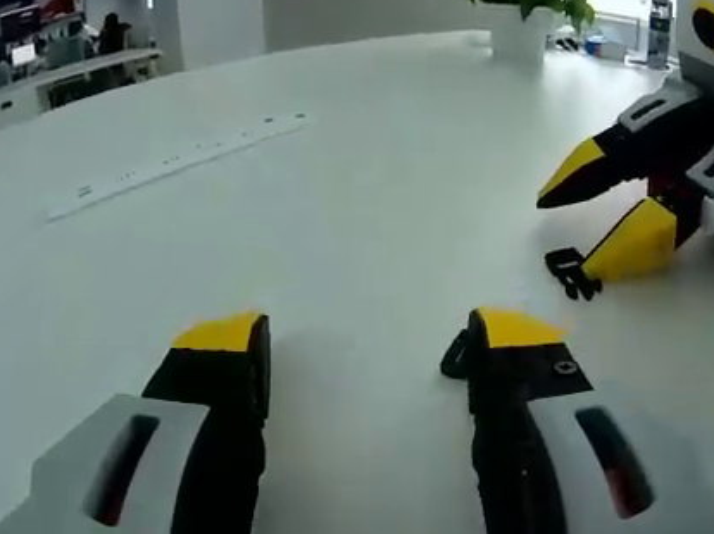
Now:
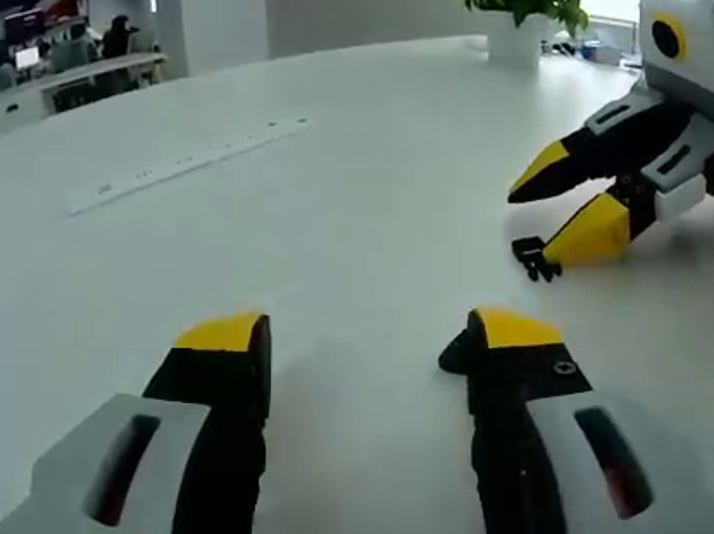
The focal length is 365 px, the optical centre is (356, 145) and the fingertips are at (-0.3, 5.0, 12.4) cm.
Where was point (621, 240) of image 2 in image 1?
[666, 250]
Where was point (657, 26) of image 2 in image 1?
[700, 14]
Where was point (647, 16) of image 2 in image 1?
[687, 3]
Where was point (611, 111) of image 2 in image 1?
[646, 105]
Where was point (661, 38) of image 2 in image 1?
[703, 28]
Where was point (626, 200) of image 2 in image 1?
[671, 206]
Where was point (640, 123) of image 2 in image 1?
[677, 119]
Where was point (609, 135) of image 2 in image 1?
[646, 132]
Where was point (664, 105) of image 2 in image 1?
[700, 101]
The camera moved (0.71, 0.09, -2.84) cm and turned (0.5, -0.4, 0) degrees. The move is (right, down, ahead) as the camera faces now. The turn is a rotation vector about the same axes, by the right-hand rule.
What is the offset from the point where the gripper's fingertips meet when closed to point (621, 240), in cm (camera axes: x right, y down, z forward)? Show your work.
Same point in image 1: (666, 250)
Lens distortion: too large to triangulate
Depth ~ 14.6 cm
Right of the camera ~ 13.6 cm
Down from the camera ~ 4.9 cm
Offset = (right, down, depth) - fingertips = (13.6, 4.9, 14.6) - (-0.3, 5.0, 12.4) = (13.9, -0.1, 2.2) cm
Between the fingers? no
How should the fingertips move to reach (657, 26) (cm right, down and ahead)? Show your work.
Same point in image 1: (700, 14)
Lens distortion: too large to triangulate
Depth ~ 14.5 cm
Right of the camera ~ 17.1 cm
Down from the camera ~ -6.7 cm
Offset = (right, down, depth) - fingertips = (17.1, -6.7, 14.5) - (-0.3, 5.0, 12.4) = (17.4, -11.7, 2.1) cm
Between the fingers? no
